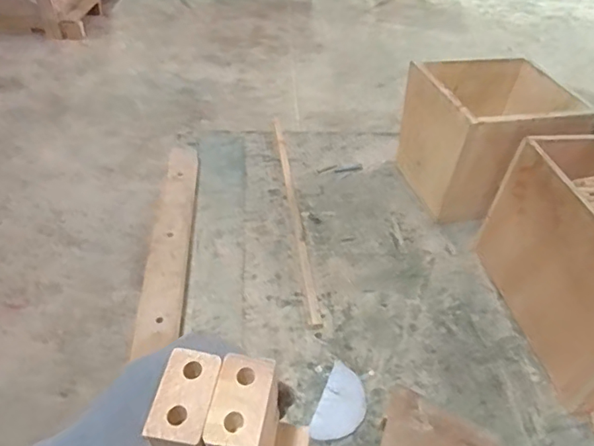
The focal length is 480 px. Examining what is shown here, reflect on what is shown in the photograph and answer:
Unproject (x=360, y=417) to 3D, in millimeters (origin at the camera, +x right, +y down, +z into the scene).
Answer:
(83, 254, 632)

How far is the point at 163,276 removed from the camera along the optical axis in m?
0.73

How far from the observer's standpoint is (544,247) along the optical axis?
0.71 m

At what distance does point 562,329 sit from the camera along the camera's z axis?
687 millimetres

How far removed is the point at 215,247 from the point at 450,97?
1.572ft

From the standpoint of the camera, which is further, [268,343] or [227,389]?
[268,343]

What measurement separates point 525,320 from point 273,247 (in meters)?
0.43

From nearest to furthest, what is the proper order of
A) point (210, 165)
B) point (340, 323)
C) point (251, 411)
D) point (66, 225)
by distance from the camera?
point (251, 411) → point (340, 323) → point (210, 165) → point (66, 225)

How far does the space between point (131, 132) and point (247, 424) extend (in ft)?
7.93

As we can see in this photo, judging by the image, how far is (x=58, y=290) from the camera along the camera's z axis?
1728 millimetres

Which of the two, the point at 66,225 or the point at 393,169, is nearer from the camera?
the point at 393,169

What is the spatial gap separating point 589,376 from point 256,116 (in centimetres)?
240.4

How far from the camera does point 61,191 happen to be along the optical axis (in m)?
2.13

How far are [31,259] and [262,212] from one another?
131.9cm

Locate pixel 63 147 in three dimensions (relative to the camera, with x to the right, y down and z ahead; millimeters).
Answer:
(-1122, -360, 2318)

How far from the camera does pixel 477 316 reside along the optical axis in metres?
0.78

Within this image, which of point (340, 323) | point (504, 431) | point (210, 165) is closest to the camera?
point (504, 431)

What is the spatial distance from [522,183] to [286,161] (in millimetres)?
475

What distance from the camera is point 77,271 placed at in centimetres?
176.7

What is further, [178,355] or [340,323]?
[340,323]

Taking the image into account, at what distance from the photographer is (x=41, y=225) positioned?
2.03m

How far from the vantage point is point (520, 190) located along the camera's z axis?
2.461 feet

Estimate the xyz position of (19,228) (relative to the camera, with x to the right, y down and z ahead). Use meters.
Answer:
(-1.151, 0.023, 2.003)
